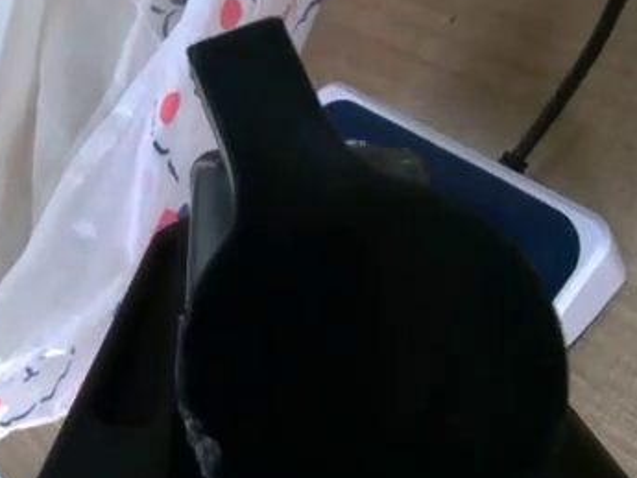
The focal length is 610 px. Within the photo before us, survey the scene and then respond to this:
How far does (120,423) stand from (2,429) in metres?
0.233

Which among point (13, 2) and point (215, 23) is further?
point (13, 2)

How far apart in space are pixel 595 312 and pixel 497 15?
0.111 metres

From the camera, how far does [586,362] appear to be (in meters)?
0.192

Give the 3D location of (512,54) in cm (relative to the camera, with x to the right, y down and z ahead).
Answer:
(6.6, -6.4, 22.4)

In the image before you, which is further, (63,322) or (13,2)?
(13,2)

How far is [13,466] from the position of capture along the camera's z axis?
0.922 ft

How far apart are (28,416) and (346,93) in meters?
0.208

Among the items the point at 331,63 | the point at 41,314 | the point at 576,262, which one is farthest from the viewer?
the point at 331,63

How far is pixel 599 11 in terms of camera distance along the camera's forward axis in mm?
214

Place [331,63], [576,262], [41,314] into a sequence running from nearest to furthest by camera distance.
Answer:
[576,262] < [41,314] < [331,63]

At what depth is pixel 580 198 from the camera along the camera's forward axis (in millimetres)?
204

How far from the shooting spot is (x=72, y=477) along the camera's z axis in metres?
0.069

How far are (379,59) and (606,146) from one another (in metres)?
0.090

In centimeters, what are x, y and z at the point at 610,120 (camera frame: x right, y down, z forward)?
(9.1, -3.7, 20.6)

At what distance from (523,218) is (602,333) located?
57mm

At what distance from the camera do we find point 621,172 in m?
0.201

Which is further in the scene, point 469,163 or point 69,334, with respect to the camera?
point 69,334

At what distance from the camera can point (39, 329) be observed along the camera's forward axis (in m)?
0.205

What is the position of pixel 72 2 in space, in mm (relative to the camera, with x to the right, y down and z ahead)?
(-133, -129, 318)

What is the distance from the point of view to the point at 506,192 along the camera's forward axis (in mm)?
162

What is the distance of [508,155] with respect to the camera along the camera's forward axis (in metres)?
0.212
